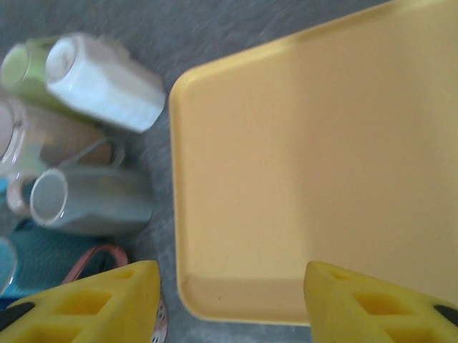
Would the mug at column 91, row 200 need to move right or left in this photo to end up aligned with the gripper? right
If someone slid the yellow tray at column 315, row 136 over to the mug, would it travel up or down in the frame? down
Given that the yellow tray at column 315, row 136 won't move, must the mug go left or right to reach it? right
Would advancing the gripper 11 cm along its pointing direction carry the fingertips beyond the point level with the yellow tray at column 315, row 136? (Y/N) N
